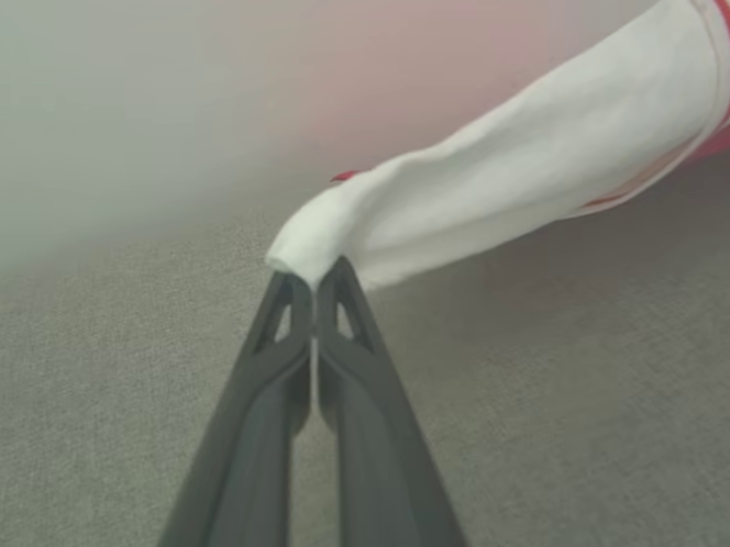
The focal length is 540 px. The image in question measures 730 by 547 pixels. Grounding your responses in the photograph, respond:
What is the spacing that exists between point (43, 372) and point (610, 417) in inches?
10.70

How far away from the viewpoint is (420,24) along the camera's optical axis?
43.2 centimetres

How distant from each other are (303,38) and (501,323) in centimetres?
28.0

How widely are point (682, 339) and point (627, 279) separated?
0.04 metres

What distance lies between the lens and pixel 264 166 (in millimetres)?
478

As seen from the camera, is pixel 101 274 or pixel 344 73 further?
pixel 344 73

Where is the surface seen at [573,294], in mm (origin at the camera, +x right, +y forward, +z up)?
(103, 276, -10)

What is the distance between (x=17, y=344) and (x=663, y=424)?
0.32m

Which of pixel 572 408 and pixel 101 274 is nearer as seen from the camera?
pixel 572 408

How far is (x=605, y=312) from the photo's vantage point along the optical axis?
26.5cm

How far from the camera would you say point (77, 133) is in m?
0.41

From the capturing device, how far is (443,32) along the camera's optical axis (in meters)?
0.44

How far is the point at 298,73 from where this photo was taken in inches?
16.91

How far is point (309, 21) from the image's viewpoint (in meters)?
0.41

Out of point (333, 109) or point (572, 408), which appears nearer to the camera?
point (572, 408)

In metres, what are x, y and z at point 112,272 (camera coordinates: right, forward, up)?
(-0.161, 0.334, 0.000)

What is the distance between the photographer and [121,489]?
0.731 ft

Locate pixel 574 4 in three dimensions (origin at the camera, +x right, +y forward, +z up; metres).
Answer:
(0.182, 0.459, 0.234)

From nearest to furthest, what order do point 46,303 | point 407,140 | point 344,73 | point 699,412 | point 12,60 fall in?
point 699,412 → point 46,303 → point 12,60 → point 344,73 → point 407,140

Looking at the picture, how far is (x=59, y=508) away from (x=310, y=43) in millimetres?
354

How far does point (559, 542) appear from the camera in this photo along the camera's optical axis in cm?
19.5

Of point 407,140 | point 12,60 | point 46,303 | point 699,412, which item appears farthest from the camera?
point 407,140

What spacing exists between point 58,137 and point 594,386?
0.41m
